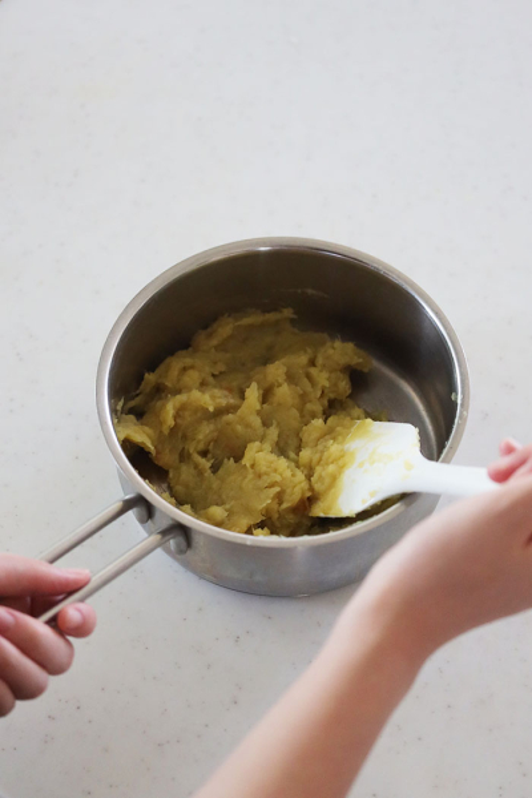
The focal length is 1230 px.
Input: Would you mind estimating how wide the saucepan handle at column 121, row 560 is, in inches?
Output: 1.1 in, roughly.
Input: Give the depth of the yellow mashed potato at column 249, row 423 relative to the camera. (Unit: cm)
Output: 63.0 cm.
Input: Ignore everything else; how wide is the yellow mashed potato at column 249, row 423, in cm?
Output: Around 11.9 cm across.
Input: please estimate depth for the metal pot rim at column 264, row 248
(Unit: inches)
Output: I'd say 25.2 in.
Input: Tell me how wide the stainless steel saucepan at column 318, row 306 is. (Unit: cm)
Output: Close to 18.6 cm.
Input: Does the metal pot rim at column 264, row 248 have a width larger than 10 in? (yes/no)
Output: no
